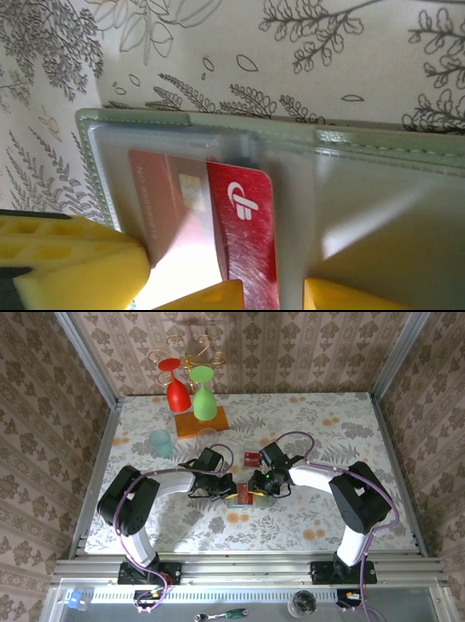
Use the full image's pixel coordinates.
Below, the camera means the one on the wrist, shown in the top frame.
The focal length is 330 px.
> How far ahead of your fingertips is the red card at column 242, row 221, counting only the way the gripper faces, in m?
Approx. 0.008 metres.
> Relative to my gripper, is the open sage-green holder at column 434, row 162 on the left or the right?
Right.
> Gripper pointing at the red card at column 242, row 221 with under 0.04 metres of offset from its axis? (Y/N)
Y.
